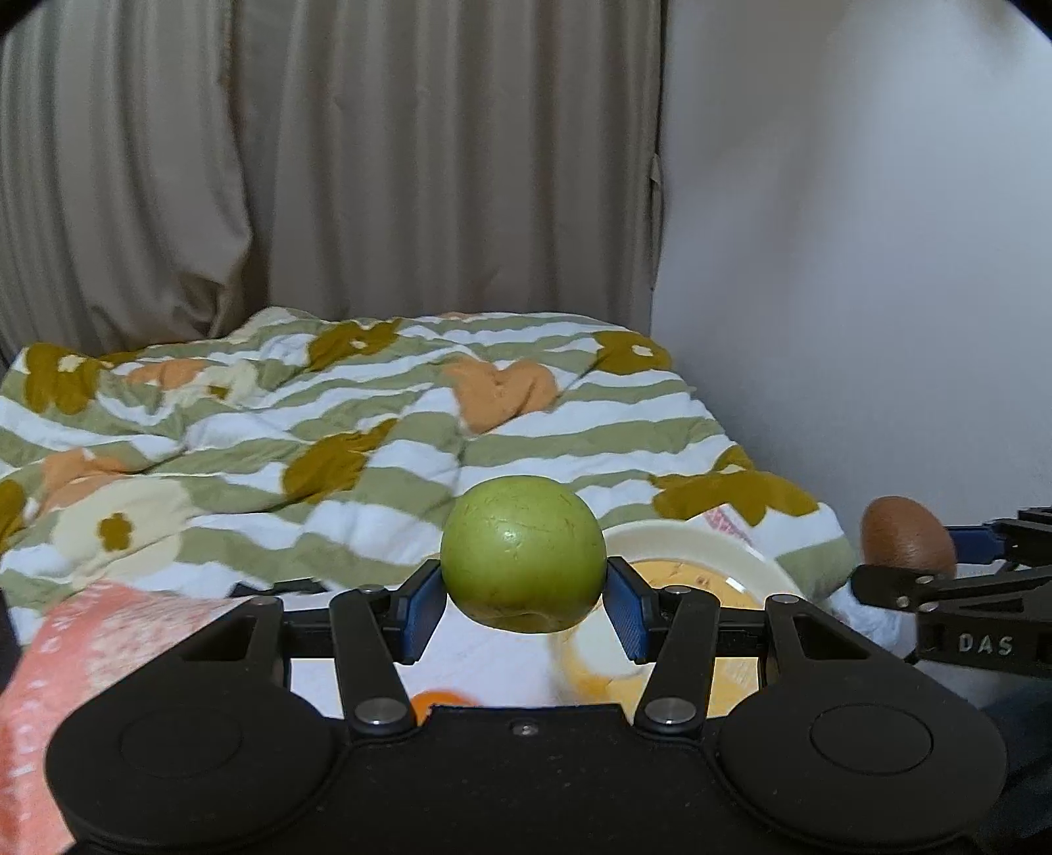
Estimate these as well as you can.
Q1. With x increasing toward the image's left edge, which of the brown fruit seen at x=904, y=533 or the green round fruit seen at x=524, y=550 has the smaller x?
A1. the brown fruit

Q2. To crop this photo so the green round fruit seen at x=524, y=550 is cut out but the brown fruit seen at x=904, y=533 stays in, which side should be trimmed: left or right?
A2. left

